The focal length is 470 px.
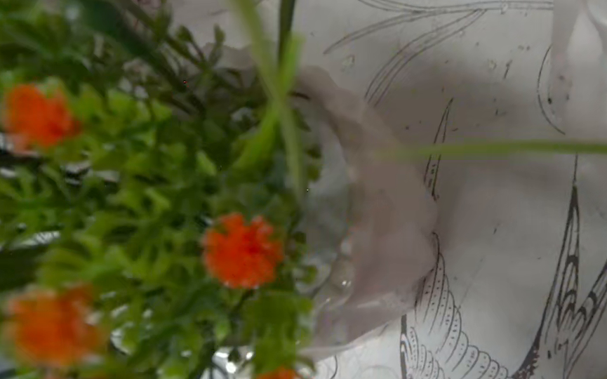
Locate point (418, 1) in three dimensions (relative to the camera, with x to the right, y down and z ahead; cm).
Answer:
(5.2, -7.8, 20.9)

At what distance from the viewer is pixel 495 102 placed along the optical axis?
0.186 metres

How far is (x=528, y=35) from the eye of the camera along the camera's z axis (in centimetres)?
18.4

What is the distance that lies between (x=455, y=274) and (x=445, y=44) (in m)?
0.092

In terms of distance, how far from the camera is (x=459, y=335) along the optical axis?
176 mm

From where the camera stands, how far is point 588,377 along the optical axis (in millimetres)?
152

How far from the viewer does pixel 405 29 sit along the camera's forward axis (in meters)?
0.209

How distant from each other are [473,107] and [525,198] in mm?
42

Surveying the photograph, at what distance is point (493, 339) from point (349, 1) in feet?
0.503

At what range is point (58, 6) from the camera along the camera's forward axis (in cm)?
7.9

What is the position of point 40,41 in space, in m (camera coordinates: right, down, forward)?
(-0.034, -0.018, 0.077)

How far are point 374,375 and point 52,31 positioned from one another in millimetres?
157

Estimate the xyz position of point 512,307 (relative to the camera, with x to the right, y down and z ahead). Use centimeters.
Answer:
(8.1, 4.3, 16.9)

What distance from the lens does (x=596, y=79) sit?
12.0 centimetres

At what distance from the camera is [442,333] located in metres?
0.180

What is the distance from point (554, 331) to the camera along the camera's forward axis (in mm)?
160
